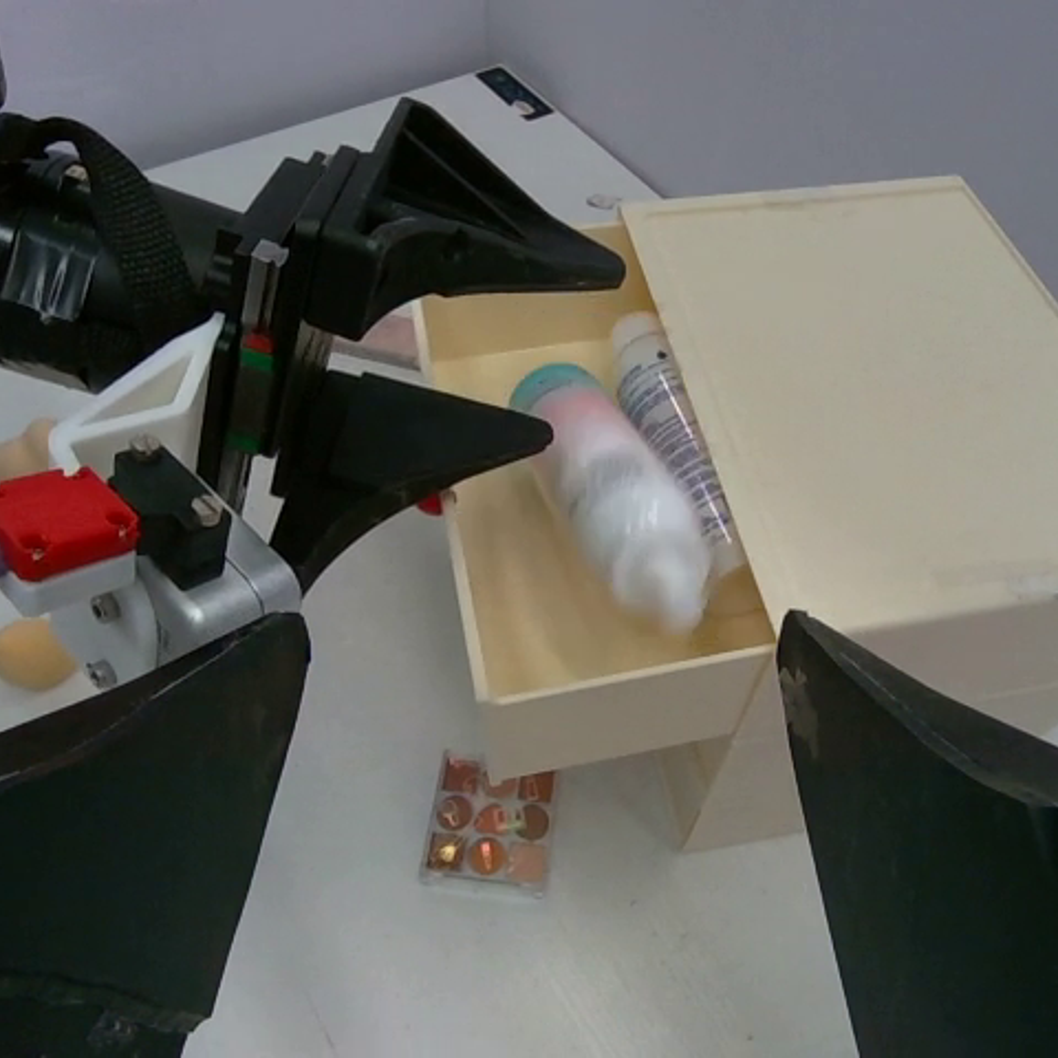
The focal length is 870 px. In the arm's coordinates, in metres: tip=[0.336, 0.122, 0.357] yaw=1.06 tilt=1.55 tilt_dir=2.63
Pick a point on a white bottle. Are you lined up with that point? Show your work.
White bottle: pixel (618, 497)
Going straight down, the gripper lands at: (525, 1001)
Error right in the image ≈ 0.026 m
Error up in the image ≈ 0.128 m
Image right, in the arm's axes = (cos(yaw), sin(yaw)) = (cos(1.06), sin(1.06)) = (0.489, 0.872)
Image up, in the arm's axes = (-sin(yaw), cos(yaw)) = (-0.872, 0.489)
Move = error right × image right + error up × image up = 0.026 × (0.489, 0.872) + 0.128 × (-0.872, 0.489) = (-0.099, 0.085) m
Target = tip + move = (0.336, 0.122) + (-0.099, 0.085) = (0.237, 0.207) m
Distance to move = √((-0.099)² + 0.085²) = 0.130 m
Lined up (within 0.02 m)? 0.130 ≥ 0.02, so no
